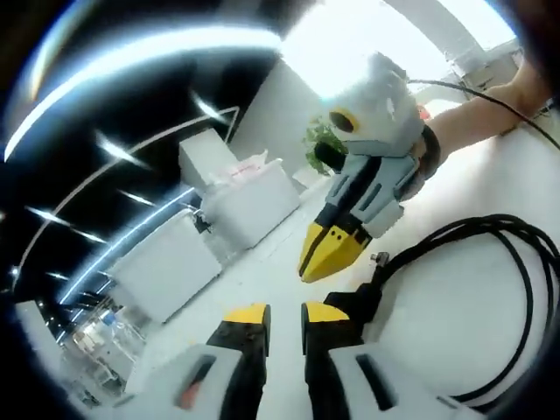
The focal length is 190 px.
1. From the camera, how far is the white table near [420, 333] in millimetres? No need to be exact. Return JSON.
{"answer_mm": 72}
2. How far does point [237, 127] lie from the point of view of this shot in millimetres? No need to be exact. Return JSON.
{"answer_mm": 3660}
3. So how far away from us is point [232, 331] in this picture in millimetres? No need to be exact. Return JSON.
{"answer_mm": 67}
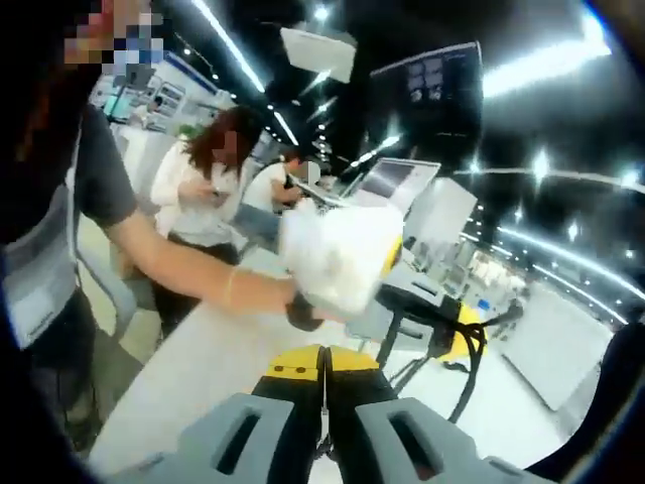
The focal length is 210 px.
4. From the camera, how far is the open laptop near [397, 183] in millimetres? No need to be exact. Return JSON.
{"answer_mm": 696}
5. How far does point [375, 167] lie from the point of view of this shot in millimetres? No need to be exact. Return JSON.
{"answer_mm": 868}
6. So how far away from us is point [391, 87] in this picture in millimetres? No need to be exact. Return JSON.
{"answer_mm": 695}
